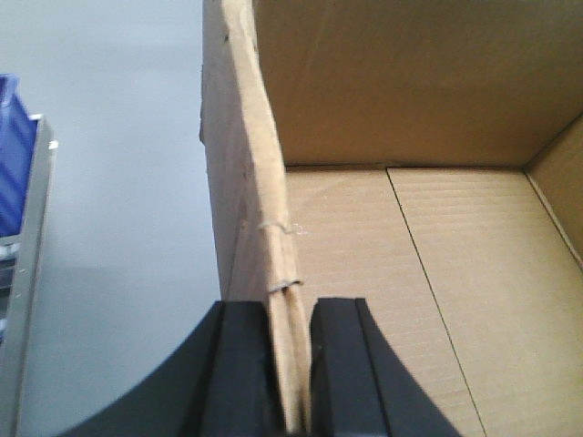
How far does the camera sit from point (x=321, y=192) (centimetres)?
37.1 centimetres
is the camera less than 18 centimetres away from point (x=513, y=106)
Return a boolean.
False
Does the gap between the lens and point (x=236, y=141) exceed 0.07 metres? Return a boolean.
True
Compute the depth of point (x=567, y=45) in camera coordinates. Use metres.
0.312 metres
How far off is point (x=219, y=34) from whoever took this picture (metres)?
0.143 metres
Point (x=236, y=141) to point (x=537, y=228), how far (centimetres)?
35.6 centimetres
